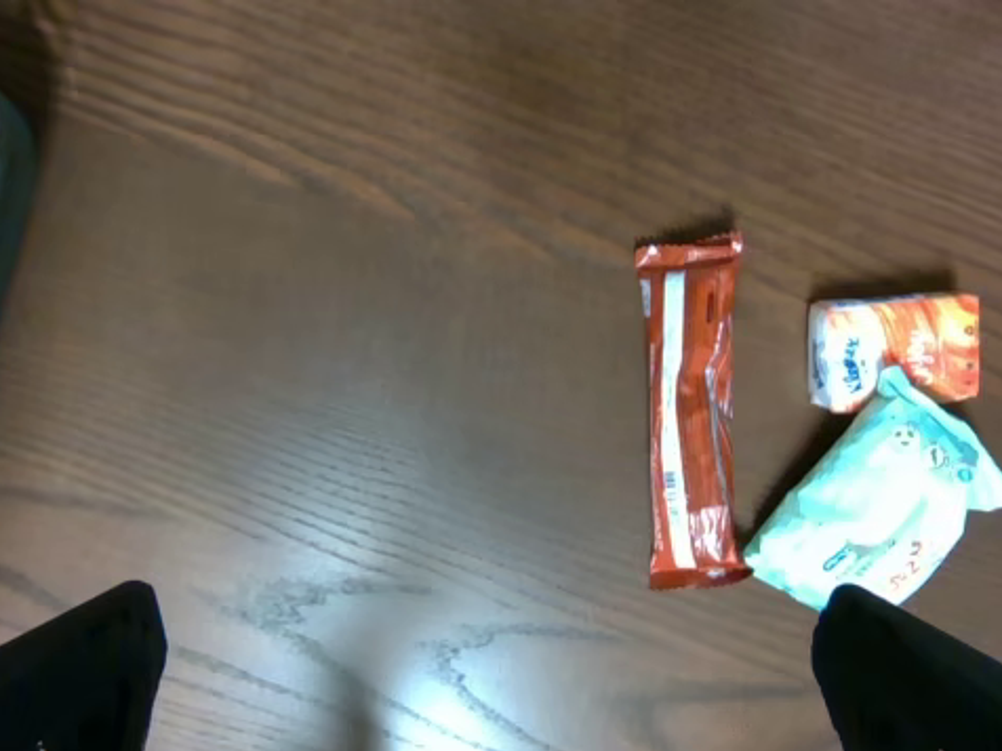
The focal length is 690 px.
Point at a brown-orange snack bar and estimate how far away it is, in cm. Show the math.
Location: (685, 272)
Edge pixels: (689, 246), (697, 586)
Size in pixels = √((697 − 689)² + (586 − 246)²) = 340 px
Physical size ≈ 17.7 cm
Distance from the camera = focal length × physical size / size in pixels = 690 × 17.7 / 340 = 35.9 cm
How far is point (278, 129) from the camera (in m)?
0.34
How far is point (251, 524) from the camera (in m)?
0.36
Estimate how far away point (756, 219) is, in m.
0.35
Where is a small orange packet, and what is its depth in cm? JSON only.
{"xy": [914, 333], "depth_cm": 32.6}
